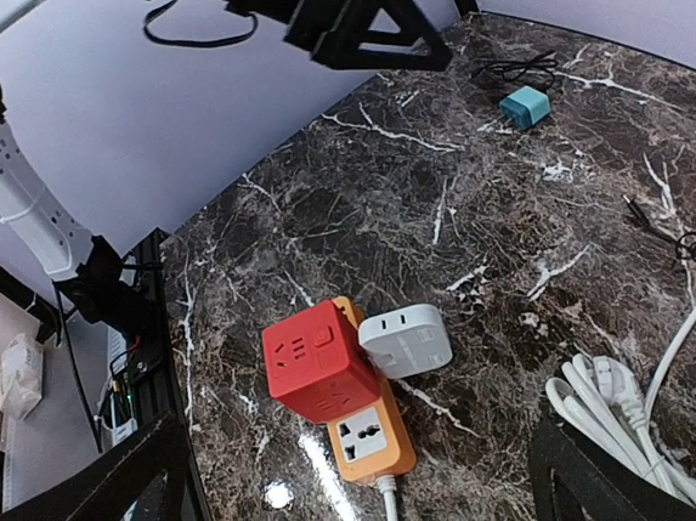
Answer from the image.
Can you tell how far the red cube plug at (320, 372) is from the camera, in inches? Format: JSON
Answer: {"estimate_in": 9.9}
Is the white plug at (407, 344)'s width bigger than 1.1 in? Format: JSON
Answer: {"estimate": true}
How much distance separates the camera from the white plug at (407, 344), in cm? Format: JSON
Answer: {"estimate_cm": 26.6}
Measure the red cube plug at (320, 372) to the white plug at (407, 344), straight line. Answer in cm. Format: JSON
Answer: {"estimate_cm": 6.0}
